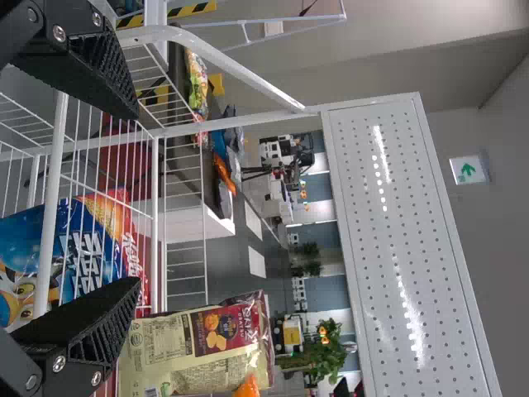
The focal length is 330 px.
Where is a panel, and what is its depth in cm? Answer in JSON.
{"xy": [351, 189], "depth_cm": 57.6}
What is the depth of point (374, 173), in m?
0.577
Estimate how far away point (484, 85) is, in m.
2.222
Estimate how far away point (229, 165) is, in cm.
176.8
